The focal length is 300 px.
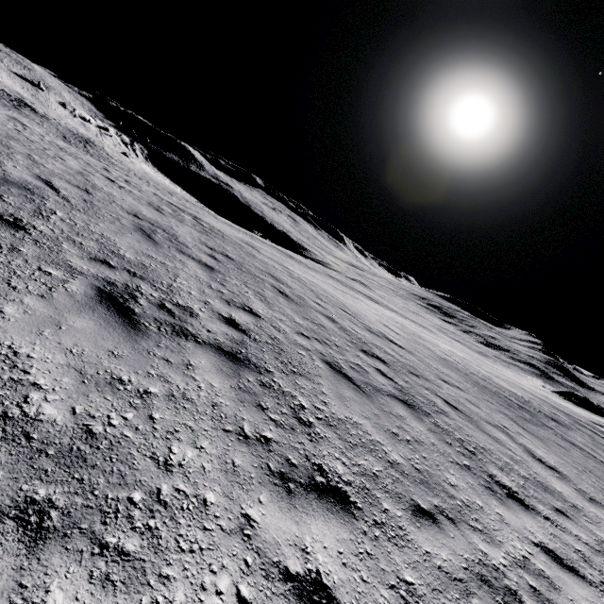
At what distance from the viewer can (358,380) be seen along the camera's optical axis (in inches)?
246

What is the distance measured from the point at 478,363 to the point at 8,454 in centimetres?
2682

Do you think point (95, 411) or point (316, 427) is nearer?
point (95, 411)

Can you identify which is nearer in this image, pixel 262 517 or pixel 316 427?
pixel 262 517

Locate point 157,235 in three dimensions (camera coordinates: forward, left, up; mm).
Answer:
(7945, 3811, 1750)

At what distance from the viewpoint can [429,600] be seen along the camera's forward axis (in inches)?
100.0

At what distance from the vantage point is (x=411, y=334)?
1741cm

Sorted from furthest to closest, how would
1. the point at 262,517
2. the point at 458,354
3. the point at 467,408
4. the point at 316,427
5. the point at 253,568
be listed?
the point at 458,354 → the point at 467,408 → the point at 316,427 → the point at 262,517 → the point at 253,568

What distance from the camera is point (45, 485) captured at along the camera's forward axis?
1.90 meters

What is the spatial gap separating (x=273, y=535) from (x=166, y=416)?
139cm

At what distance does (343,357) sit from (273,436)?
13.0 feet

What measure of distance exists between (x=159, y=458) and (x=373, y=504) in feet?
7.48

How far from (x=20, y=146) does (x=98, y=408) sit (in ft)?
32.6

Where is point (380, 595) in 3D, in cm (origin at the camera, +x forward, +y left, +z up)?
(237, -62, -230)

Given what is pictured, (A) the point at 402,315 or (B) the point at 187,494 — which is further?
(A) the point at 402,315

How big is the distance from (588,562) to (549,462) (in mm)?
4362

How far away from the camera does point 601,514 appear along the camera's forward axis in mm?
6527

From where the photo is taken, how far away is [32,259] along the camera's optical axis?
4.01m

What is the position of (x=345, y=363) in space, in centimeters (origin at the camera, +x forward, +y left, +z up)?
(679, -99, -139)

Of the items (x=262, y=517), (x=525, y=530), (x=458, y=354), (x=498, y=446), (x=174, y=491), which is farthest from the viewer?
(x=458, y=354)

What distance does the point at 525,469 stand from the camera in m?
6.64

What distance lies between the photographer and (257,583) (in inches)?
79.1

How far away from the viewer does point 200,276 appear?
6.97 m
